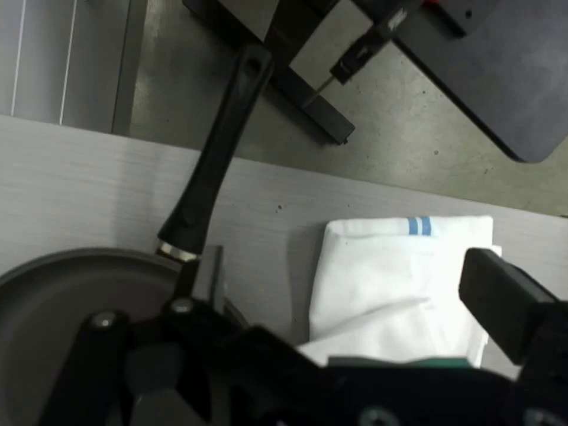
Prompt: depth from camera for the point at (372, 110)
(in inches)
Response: 48 in, roughly.

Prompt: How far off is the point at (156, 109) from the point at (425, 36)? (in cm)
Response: My estimate is 104 cm.

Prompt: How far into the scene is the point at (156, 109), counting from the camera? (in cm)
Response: Looks like 129 cm.

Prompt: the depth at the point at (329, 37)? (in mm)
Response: 1199 mm, roughly.

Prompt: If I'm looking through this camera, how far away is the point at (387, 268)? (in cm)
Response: Estimated at 45 cm.

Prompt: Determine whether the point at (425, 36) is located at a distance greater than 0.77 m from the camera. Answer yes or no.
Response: No

